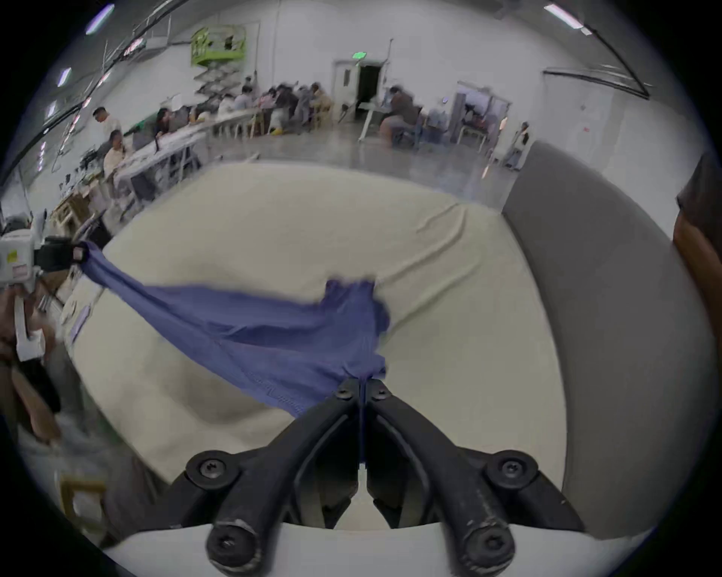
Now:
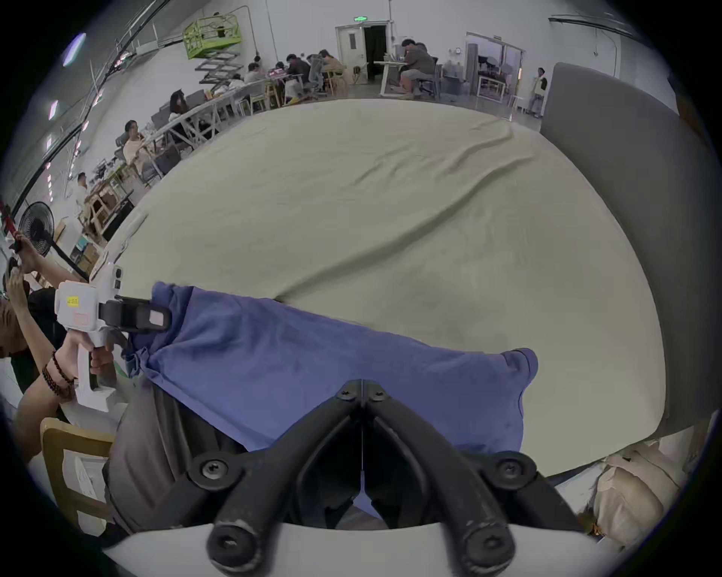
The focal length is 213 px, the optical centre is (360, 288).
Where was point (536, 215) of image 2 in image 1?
[430, 374]
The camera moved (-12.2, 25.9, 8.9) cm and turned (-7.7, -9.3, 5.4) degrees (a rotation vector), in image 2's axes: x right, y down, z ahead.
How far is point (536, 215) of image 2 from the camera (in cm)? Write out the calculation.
Same point in image 1: (430, 374)
Lens distortion: too large to triangulate
Depth by eye: about 31.7 cm
